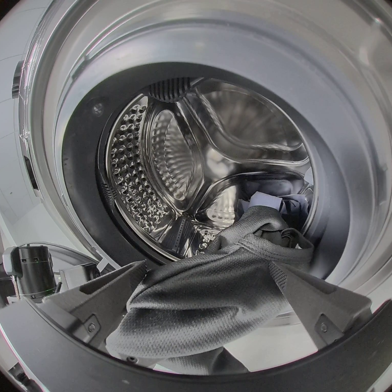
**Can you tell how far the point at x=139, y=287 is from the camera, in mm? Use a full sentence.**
Along the camera's viewing axis, the point at x=139, y=287 is 85 mm out.

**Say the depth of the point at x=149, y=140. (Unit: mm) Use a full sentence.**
The point at x=149, y=140 is at a depth of 399 mm.

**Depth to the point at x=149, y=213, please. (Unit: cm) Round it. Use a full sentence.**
The camera sees the point at x=149, y=213 at a depth of 43 cm.

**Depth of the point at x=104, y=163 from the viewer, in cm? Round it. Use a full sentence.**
The z-distance from the camera to the point at x=104, y=163 is 18 cm.

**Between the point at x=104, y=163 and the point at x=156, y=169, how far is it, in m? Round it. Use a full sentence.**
The distance of the point at x=156, y=169 from the point at x=104, y=163 is about 0.28 m.

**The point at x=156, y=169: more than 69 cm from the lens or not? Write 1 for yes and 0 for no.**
0

